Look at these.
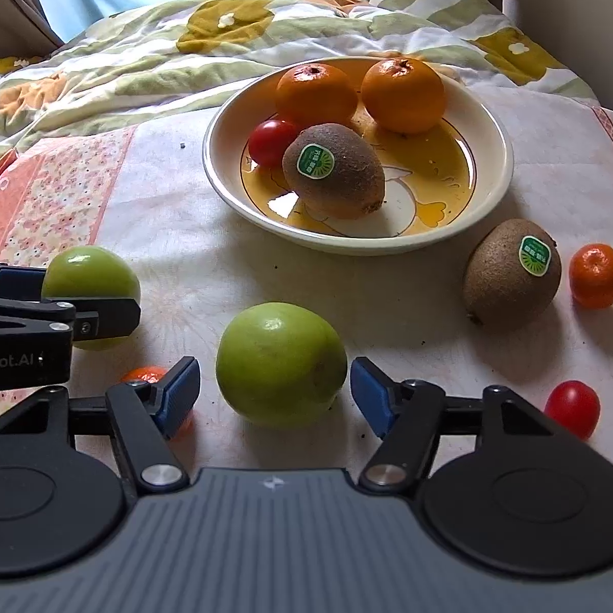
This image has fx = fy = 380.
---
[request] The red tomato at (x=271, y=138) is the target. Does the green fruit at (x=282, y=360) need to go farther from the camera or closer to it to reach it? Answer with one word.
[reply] Farther.
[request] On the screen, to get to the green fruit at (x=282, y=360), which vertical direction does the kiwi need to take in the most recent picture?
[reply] Down.
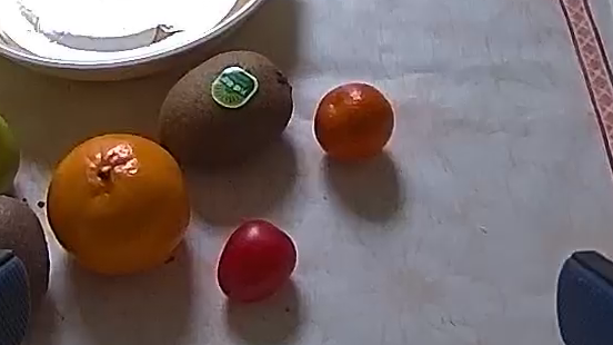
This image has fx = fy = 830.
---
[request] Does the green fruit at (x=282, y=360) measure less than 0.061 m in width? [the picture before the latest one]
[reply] Yes.
